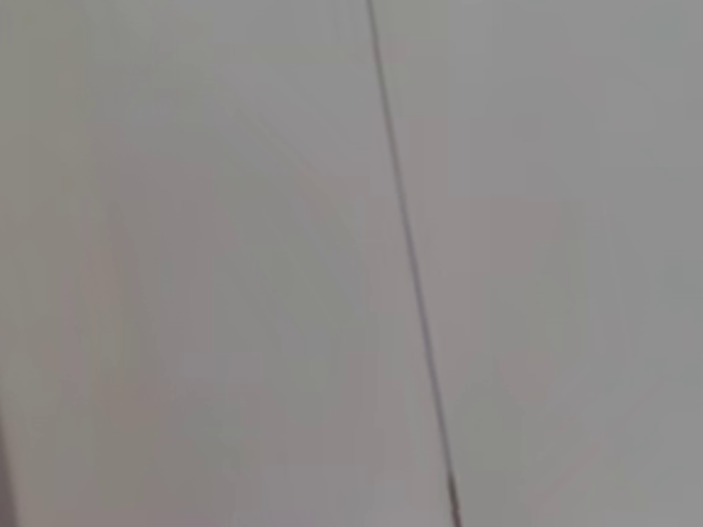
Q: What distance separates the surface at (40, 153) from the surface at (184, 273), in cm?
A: 27.4 centimeters
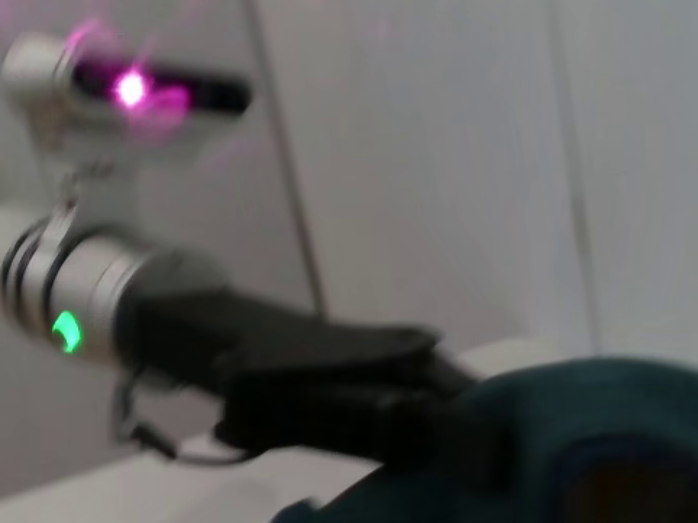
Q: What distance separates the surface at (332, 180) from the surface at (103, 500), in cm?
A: 61.6 centimeters
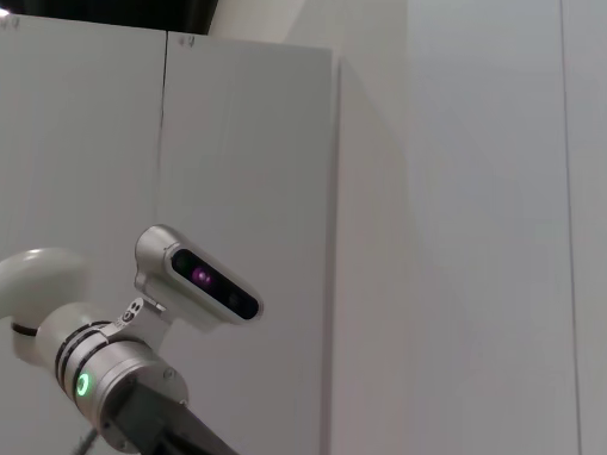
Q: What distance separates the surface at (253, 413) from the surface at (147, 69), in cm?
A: 75.6 centimeters
